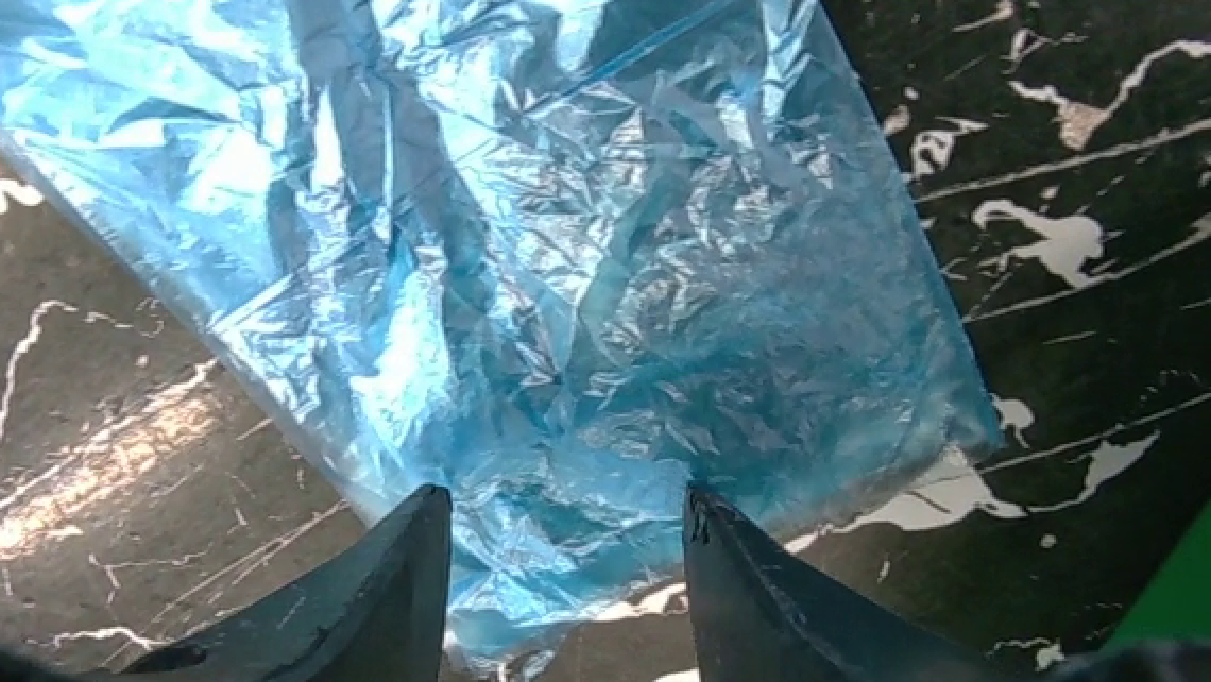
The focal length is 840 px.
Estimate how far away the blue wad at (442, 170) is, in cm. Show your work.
Real size ~ 12.2 cm
Opposite edges: (155, 292), (822, 9)
Apparent size = sqrt((822 - 155)**2 + (292 - 9)**2) = 725 px
Distance from the camera = focal length * real size / apparent size = 840 * 12.2 / 725 = 14.1 cm
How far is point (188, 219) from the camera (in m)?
0.14
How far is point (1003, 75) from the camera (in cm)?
11.9
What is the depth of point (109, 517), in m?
0.18
